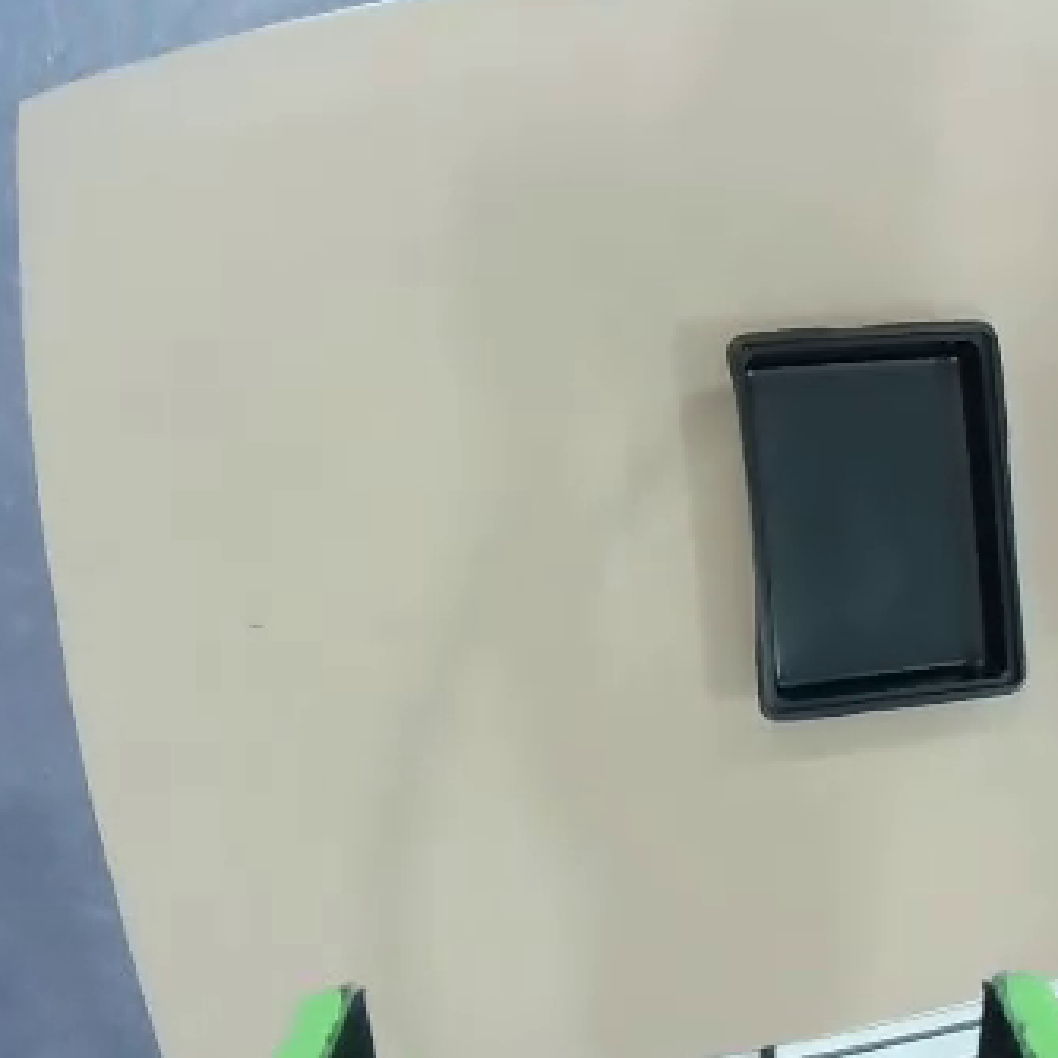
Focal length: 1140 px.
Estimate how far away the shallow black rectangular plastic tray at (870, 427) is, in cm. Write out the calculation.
True size ≈ 18.8 cm
Edges: (862, 331), (895, 705)
Size in the image = √((895 - 862)² + (705 - 331)²) = 375 px
Depth = focal length · true size / size in the image = 1140 · 18.8 / 375 = 57.2 cm
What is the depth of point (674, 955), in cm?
59.8
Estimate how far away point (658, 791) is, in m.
0.588
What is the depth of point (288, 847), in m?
0.576
